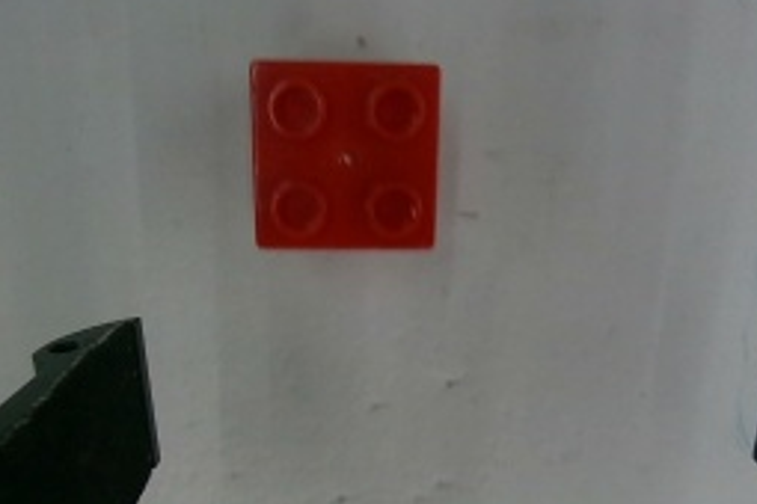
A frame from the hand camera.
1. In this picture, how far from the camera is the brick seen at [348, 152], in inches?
5.0
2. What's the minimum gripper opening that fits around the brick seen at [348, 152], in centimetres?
3.6
